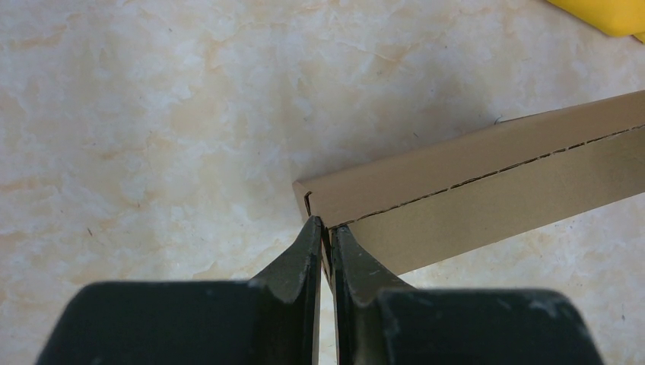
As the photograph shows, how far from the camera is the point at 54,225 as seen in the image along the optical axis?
33.6cm

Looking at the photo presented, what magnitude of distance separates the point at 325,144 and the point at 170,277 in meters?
0.22

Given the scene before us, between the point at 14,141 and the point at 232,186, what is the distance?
0.22 m

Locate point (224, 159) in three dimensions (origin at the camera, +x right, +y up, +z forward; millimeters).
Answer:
(-112, 25, 356)

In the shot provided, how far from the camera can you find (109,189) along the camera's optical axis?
342 mm

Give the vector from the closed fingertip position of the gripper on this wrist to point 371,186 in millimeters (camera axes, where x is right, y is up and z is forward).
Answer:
(24, 17, 29)

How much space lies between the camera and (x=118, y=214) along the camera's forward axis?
1.127 ft

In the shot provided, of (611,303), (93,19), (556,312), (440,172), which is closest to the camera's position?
(556,312)

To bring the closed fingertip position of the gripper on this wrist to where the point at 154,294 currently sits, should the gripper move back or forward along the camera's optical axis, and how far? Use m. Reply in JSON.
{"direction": "back", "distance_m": 0.116}

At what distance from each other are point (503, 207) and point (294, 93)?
248 millimetres

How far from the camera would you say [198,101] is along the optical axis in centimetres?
35.1

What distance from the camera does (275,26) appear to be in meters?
0.36

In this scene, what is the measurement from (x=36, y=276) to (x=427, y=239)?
39.1 cm

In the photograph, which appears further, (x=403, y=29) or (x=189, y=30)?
(x=403, y=29)

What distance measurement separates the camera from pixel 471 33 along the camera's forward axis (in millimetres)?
388

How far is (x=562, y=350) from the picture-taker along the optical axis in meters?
0.03

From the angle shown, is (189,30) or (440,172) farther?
(189,30)

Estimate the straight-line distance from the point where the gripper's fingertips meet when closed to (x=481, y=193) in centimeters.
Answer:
9.9

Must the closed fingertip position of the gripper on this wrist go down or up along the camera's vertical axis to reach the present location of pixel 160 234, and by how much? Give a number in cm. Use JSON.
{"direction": "down", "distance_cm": 3.6}

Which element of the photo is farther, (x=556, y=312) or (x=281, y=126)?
(x=281, y=126)

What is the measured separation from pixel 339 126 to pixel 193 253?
21.2 centimetres

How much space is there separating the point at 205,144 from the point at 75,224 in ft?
0.51

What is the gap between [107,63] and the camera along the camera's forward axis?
339mm

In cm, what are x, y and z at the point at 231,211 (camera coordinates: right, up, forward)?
(-10.5, -3.2, 35.8)

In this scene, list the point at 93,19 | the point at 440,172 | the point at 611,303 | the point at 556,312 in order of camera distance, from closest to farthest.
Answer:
the point at 556,312 < the point at 440,172 < the point at 93,19 < the point at 611,303

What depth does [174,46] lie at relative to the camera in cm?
34.7

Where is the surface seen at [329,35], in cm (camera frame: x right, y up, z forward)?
(0.2, 16.5, 36.7)
